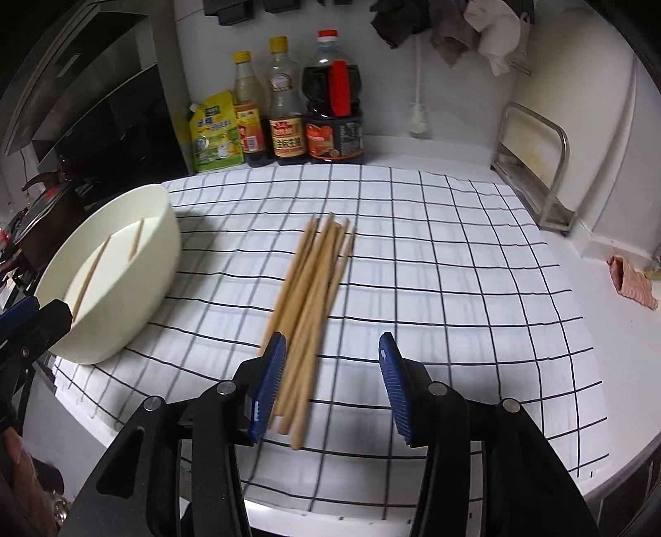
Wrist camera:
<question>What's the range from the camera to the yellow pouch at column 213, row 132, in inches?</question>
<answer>17.3 in</answer>
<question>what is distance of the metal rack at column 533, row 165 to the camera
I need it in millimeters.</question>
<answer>287 mm</answer>
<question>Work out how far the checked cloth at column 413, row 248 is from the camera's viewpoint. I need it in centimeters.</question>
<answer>27.9 cm</answer>
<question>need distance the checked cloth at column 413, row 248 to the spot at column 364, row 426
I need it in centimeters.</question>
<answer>19.8 cm</answer>
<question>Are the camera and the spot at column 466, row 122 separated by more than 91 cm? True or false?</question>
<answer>false</answer>
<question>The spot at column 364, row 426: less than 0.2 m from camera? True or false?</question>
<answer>true</answer>
